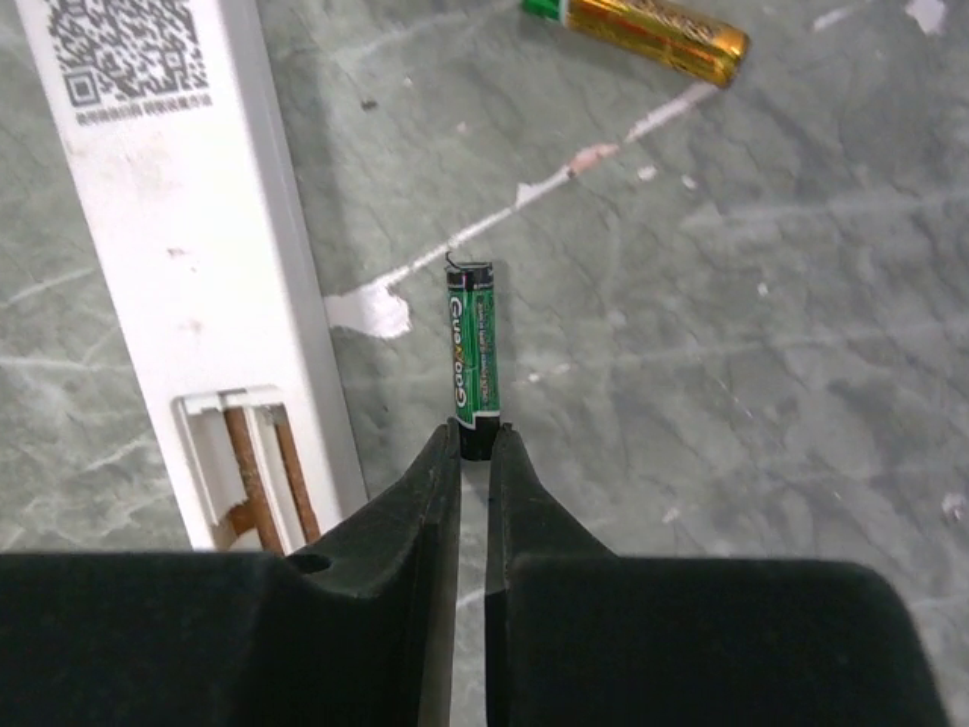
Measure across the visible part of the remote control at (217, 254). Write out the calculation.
Physical span ≈ 3.8 cm
Edge pixels: (109, 290), (304, 227)
Apparent span = √((304 - 109)² + (290 - 227)²) = 205 px
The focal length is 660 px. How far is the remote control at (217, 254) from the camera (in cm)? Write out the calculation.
Depth = focal length × physical span / apparent span = 660 × 3.8 / 205 = 12.2 cm
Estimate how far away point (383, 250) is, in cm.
14.2
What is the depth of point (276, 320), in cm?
12.6
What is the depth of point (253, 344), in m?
0.127
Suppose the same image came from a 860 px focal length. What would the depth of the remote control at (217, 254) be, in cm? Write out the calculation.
Depth = focal length × physical span / apparent span = 860 × 3.8 / 205 = 15.9 cm
